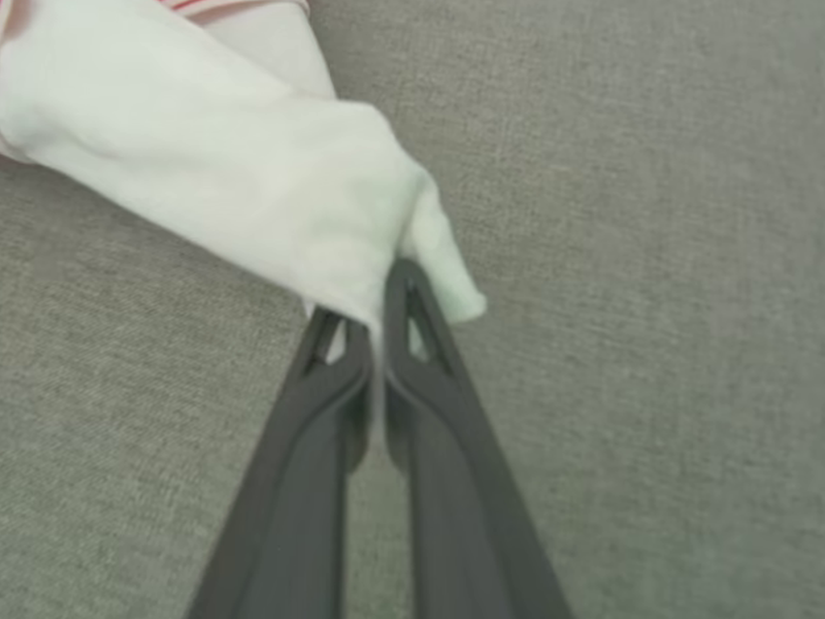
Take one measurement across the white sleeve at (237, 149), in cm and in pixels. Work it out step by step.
Real span ≈ 3.3 cm
Edge pixels: (188, 237), (277, 79)
Span in the image = √((277 − 188)² + (237 − 79)²) = 181 px
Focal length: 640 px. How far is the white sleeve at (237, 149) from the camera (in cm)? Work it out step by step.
Distance from the camera = focal length × real span ÷ span in the image = 640 × 3.3 ÷ 181 = 11.7 cm
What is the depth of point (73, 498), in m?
0.133
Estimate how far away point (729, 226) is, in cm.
17.3
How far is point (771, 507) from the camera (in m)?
0.138
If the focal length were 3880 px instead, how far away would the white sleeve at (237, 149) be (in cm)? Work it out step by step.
Distance from the camera = focal length × real span ÷ span in the image = 3880 × 3.3 ÷ 181 = 70.7 cm
